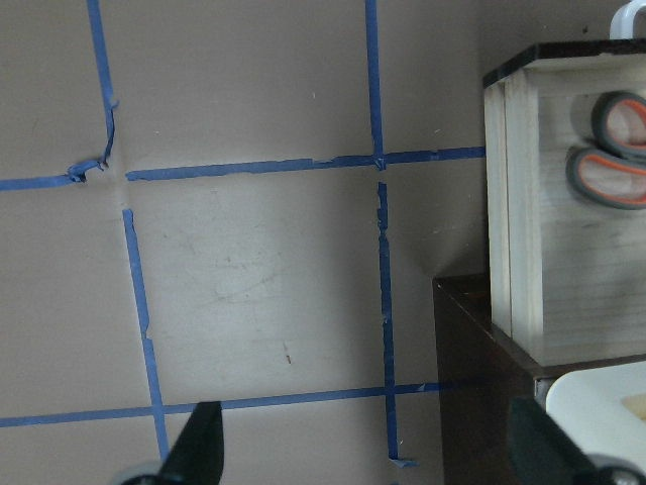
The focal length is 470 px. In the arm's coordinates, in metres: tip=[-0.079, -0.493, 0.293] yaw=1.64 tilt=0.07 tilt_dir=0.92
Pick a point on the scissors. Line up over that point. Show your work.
Scissors: pixel (609, 176)
Spot straight below the gripper: (324, 254)
Offset right in the image ~ 0.204 m
Offset up in the image ~ 0.073 m
Image right, in the arm's axes = (cos(yaw), sin(yaw)) = (cos(1.64), sin(1.64)) = (-0.069, 0.998)
Image up, in the arm's axes = (-sin(yaw), cos(yaw)) = (-0.998, -0.069)
Move = offset right * image right + offset up * image up = 0.204 * (-0.069, 0.998) + 0.073 * (-0.998, -0.069) = (-0.087, 0.199) m
Target = tip + move = (-0.079, -0.493) + (-0.087, 0.199) = (-0.166, -0.294) m
Length of the move = sqrt((-0.087)**2 + 0.199**2) = 0.217 m
Lined up before moving (within 0.02 m)? 0.217 >= 0.02, so no
